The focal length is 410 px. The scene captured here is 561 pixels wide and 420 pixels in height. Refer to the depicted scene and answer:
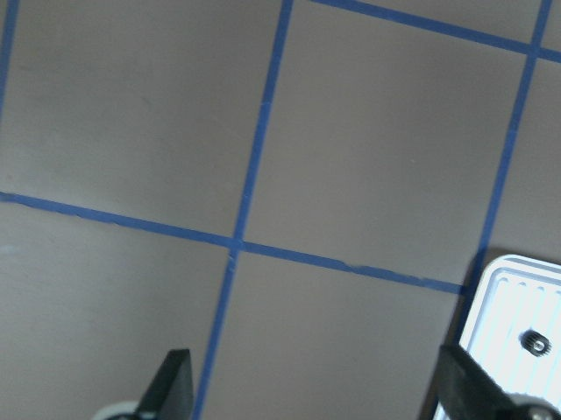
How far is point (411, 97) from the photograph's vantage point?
38.3 cm

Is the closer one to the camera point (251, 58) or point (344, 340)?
point (251, 58)

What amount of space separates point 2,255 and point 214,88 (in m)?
0.256

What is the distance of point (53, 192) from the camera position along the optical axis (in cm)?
38.1

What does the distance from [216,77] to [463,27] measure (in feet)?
0.766

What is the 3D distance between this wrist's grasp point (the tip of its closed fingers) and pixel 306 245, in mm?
237

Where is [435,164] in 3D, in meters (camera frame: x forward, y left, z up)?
(0.392, -0.147, 0.043)

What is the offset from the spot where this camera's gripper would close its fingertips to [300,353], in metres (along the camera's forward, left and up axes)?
(0.249, -0.006, -0.086)

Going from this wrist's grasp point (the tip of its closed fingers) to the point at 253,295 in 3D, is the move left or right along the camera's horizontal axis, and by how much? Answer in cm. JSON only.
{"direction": "left", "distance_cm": 4.0}

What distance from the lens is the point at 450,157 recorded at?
391 mm

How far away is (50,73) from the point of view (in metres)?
0.369

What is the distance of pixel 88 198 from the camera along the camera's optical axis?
38.3 cm

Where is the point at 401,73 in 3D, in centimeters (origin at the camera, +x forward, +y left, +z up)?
(38.0, -11.1, 12.8)

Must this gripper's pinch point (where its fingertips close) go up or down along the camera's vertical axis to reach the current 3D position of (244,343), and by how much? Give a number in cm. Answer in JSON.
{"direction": "down", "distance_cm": 7.5}

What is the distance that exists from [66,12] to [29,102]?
0.288 ft

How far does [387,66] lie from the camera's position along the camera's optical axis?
379mm

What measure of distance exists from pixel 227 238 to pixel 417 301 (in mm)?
199

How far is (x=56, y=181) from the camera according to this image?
1.247 ft

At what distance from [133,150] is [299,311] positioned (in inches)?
8.72

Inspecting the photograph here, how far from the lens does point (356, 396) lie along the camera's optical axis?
417mm

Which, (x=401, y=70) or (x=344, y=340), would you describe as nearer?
(x=401, y=70)

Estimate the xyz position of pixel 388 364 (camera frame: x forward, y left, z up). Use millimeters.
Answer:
(414, -108, -157)

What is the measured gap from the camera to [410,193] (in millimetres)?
394

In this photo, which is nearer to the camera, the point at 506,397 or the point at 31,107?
the point at 506,397

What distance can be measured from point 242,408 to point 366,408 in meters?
0.127
